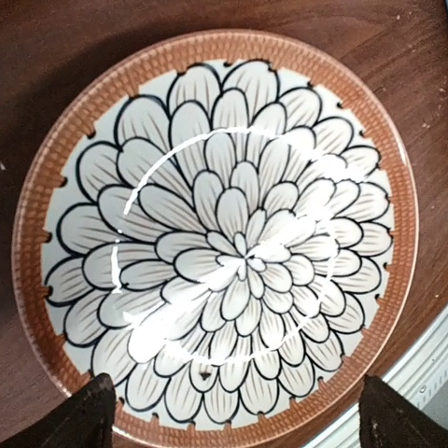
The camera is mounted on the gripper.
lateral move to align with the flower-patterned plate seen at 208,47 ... left: 1.2 centimetres
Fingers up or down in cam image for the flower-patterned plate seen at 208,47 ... up
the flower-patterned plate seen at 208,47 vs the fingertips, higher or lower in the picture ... higher
